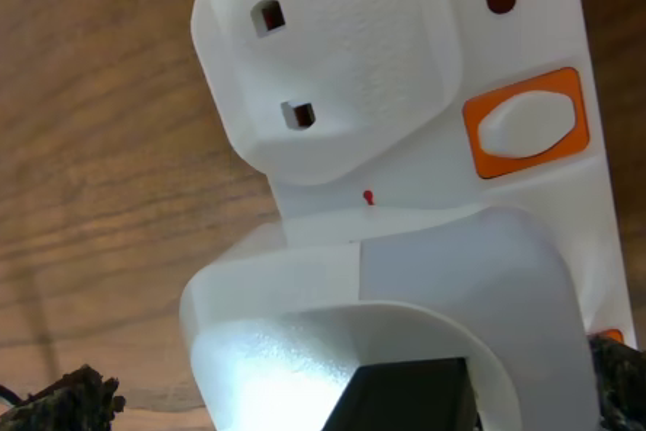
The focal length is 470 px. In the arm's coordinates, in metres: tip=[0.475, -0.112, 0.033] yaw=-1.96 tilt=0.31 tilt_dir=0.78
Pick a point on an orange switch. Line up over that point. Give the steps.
Orange switch: at (488, 108)
Spot straight below the gripper: (322, 395)
Offset right in the image ~ 0.026 m
Offset up in the image ~ 0.056 m
Image right, in the arm's axes = (cos(yaw), sin(yaw)) = (cos(-1.96), sin(-1.96)) = (-0.379, -0.925)
Image up, in the arm's axes = (-sin(yaw), cos(yaw)) = (0.925, -0.379)
Move = offset right * image right + offset up * image up = 0.026 * (-0.379, -0.925) + 0.056 * (0.925, -0.379) = (0.042, -0.045) m
Goal = tip + move = (0.475, -0.112) + (0.042, -0.045) = (0.517, -0.157) m
Length of the move = sqrt(0.042**2 + (-0.045)**2) = 0.062 m
Lined up to begin with (within 0.02 m)? 0.062 >= 0.02, so no
